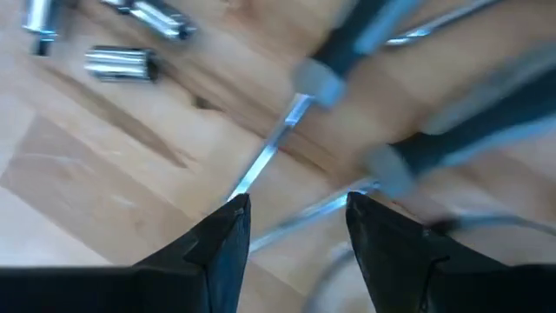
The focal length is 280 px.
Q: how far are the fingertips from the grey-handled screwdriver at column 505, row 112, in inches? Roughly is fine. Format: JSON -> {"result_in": 3}
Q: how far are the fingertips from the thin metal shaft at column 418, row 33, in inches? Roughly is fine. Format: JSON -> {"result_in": 3}
